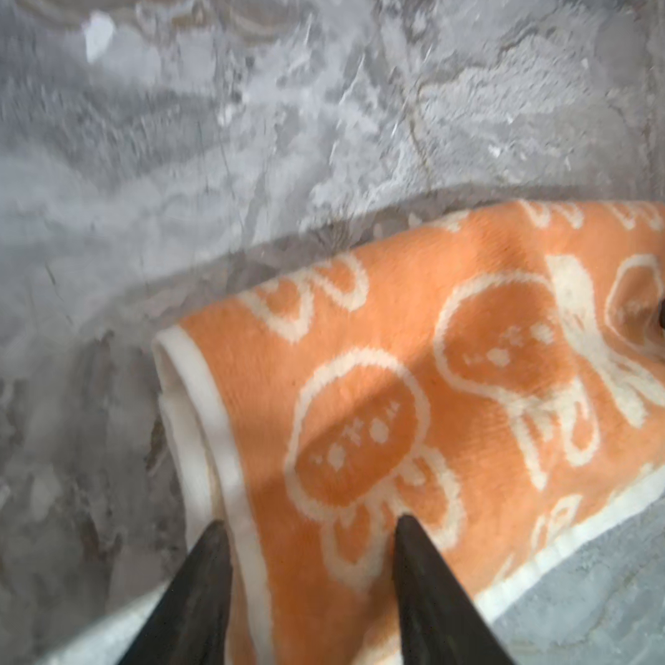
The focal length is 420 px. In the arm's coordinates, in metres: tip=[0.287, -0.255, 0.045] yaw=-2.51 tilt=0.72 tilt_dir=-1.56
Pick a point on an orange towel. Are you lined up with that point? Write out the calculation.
Orange towel: at (438, 383)
Where the gripper would land if lowered straight down: (299, 537)
Offset right in the image ≈ 0.047 m
Offset up in the image ≈ 0.031 m
Image right, in the arm's axes = (cos(yaw), sin(yaw)) = (cos(-2.51), sin(-2.51)) = (-0.807, -0.590)
Image up, in the arm's axes = (-sin(yaw), cos(yaw)) = (0.590, -0.807)
Move = offset right × image right + offset up × image up = 0.047 × (-0.807, -0.590) + 0.031 × (0.590, -0.807) = (-0.020, -0.053) m
New position = tip + move = (0.287, -0.255) + (-0.020, -0.053) = (0.267, -0.308) m
Length of the move = √((-0.020)² + (-0.053)²) = 0.057 m
Lined up (within 0.02 m)? 0.057 ≥ 0.02, so no
